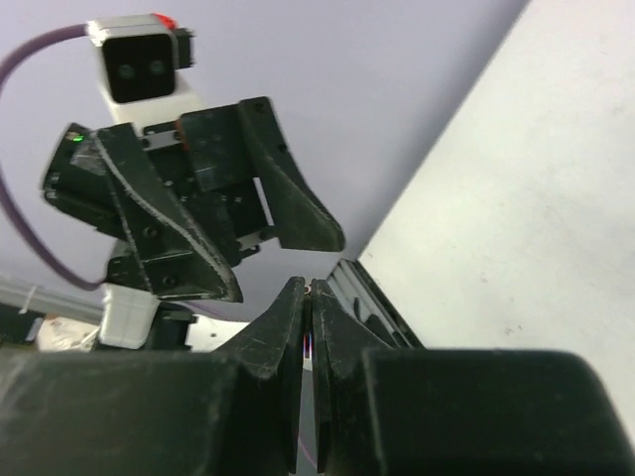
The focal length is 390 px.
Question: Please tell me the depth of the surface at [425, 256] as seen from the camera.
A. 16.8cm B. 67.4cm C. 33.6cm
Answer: B. 67.4cm

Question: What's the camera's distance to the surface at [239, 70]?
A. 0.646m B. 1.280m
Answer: A. 0.646m

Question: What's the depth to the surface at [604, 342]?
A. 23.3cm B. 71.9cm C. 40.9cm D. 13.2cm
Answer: C. 40.9cm

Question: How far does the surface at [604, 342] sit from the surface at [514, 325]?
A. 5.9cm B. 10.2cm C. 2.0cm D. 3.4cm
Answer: B. 10.2cm

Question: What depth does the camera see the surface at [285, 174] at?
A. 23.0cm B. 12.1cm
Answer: A. 23.0cm

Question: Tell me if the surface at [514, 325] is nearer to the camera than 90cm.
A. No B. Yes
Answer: B. Yes

